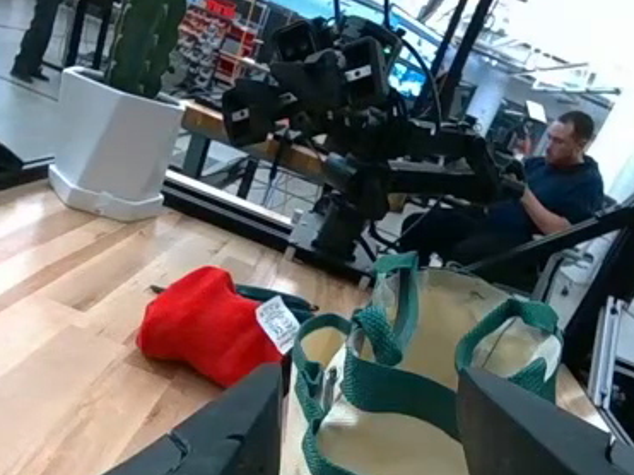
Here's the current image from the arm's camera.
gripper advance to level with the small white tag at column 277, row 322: 266 mm.
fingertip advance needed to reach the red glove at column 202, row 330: 270 mm.
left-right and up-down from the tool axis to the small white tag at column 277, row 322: 42 mm left, then 90 mm down.
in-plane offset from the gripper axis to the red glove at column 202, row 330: 96 mm left, then 98 mm down.
